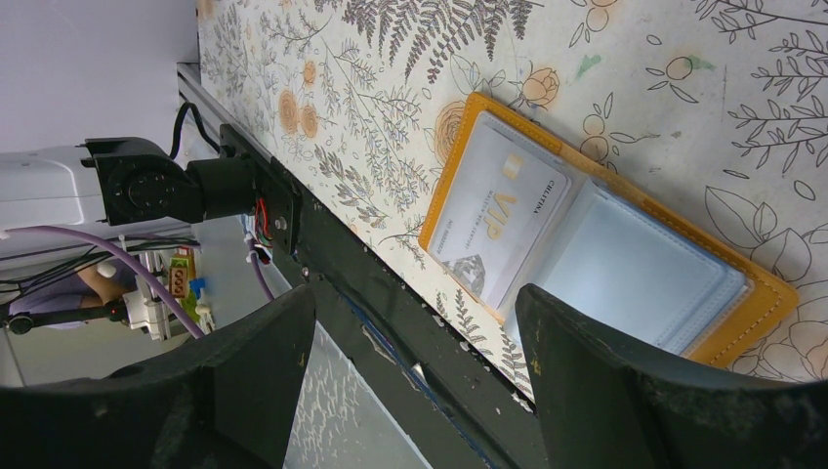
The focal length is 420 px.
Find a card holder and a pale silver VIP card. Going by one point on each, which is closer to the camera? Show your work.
Card holder: at (702, 303), depth: about 15.1 cm
Pale silver VIP card: at (507, 191), depth: about 20.6 cm
Compare the depths: 15.1 < 20.6
Answer: card holder
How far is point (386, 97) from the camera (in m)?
0.277
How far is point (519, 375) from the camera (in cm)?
23.8
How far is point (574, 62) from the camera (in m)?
0.179
